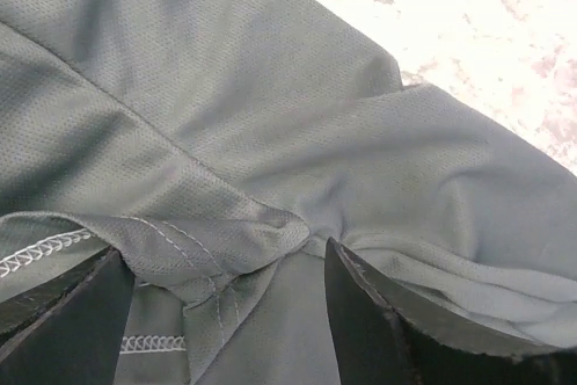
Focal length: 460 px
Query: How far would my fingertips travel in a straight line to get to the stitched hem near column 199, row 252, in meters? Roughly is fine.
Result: My estimate: 0.01 m.
